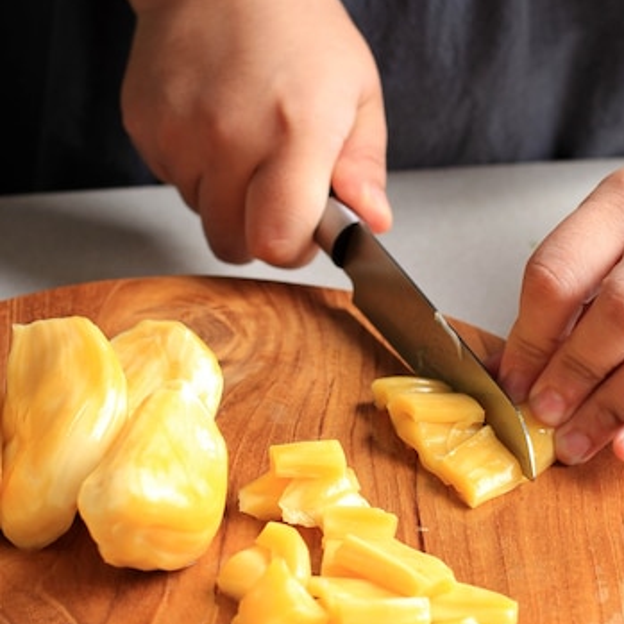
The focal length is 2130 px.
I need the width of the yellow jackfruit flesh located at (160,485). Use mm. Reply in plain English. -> Measured across, the yellow jackfruit flesh located at (160,485) comes to 38 millimetres.
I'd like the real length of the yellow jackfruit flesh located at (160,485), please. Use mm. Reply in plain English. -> The span of the yellow jackfruit flesh located at (160,485) along its longest direction is 53 millimetres.
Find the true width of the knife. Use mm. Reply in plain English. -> The real-world width of the knife is close to 19 millimetres.
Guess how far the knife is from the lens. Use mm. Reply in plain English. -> Relative to the camera, the knife sits at a depth of 710 millimetres.
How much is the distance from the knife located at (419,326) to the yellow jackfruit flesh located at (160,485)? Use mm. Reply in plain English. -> The vector from the knife located at (419,326) to the yellow jackfruit flesh located at (160,485) has a length of 134 millimetres.
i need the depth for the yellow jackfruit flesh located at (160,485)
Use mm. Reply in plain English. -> Looking through the camera, the yellow jackfruit flesh located at (160,485) is about 608 millimetres away.
